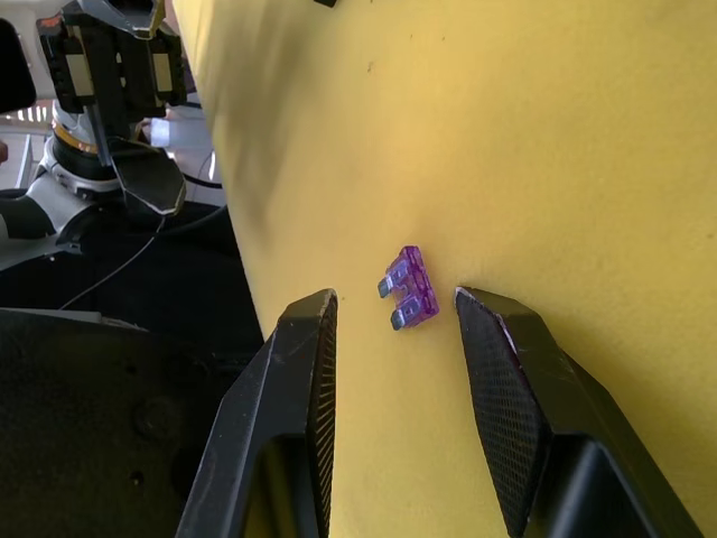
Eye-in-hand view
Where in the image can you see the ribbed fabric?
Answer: Not in the image.
Give the pixel coordinates of a purple fuse.
Answer: [408, 289]
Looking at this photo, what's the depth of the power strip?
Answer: Not in the image.
